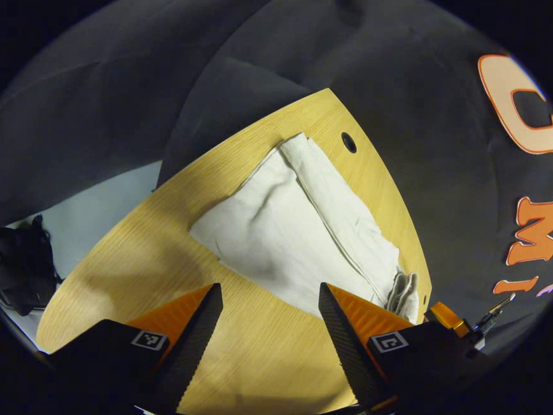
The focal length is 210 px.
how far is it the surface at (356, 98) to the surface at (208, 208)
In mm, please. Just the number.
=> 518
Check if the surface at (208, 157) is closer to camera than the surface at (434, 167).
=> Yes
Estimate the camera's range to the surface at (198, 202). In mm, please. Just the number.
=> 179
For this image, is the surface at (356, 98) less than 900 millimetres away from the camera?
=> Yes
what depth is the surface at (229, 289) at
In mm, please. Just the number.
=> 180
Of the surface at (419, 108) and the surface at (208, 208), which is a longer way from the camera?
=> surface at (419, 108)
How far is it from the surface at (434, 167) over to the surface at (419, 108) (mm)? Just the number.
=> 200
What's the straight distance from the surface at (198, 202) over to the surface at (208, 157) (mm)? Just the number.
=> 55
